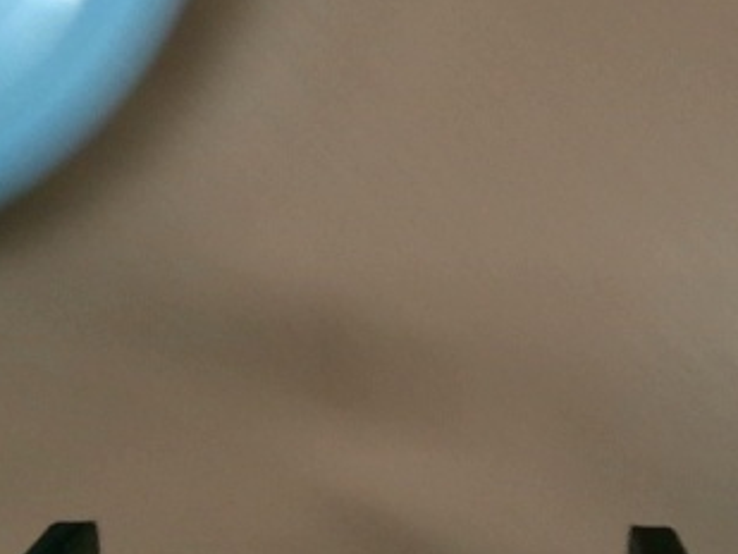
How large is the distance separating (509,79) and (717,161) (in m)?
0.055

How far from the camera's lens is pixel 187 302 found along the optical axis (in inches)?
9.03

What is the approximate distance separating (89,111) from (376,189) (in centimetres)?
6.8

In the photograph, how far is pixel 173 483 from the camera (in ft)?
0.768

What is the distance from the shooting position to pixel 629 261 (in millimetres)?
225

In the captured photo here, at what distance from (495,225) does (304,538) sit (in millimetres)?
91

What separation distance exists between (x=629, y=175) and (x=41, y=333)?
149 millimetres

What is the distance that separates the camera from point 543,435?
23.0 centimetres

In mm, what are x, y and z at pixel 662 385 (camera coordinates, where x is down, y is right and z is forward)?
(27, 73, 228)

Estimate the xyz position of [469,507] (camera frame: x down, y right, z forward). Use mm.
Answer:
(57, 25, 232)

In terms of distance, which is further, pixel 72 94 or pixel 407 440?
pixel 407 440

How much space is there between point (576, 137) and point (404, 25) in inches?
1.96

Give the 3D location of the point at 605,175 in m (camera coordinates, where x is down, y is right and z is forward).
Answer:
(-0.025, 0.058, 0.223)

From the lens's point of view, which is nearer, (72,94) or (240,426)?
(72,94)

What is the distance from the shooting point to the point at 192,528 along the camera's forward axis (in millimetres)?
235

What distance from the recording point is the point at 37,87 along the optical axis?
0.695 feet

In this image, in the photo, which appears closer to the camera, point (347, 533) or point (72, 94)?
point (72, 94)

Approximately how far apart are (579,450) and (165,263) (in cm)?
11.2

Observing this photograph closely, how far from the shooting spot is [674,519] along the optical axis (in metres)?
0.231

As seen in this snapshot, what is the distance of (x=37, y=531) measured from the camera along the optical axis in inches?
9.31

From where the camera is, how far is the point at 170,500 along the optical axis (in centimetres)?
23.5
